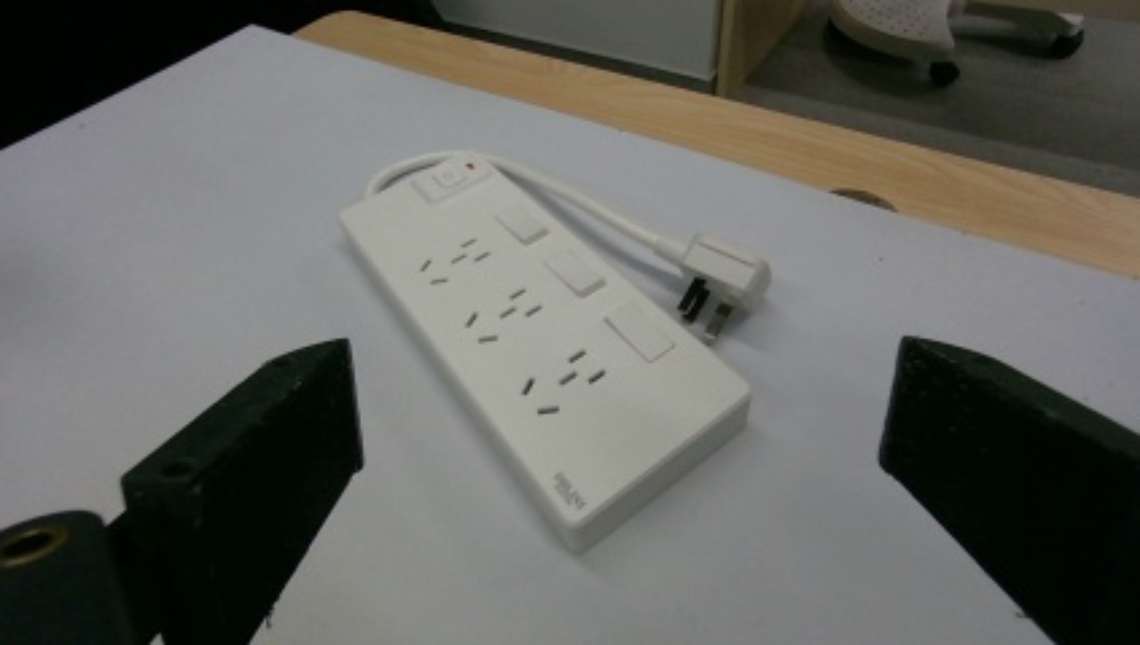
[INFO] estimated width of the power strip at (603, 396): 0.09 m
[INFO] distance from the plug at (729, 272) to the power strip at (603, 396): 0.08 m
